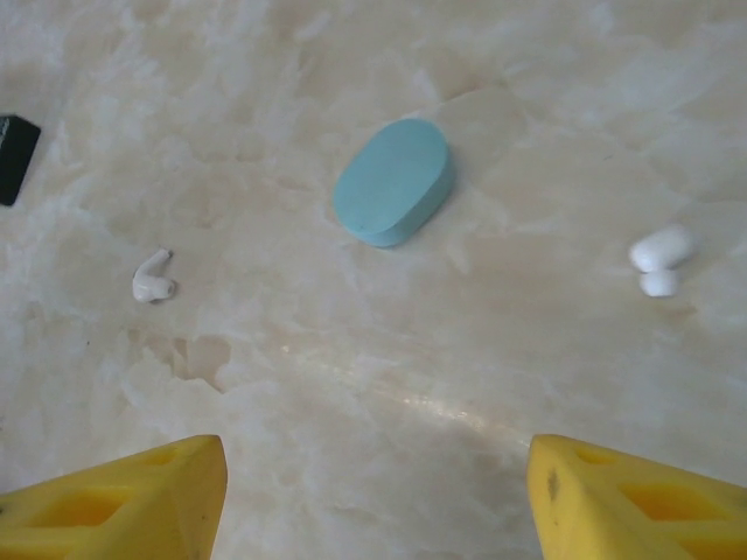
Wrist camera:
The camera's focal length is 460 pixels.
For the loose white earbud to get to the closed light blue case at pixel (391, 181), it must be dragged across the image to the right.
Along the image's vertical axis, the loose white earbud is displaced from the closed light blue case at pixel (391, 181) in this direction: down.
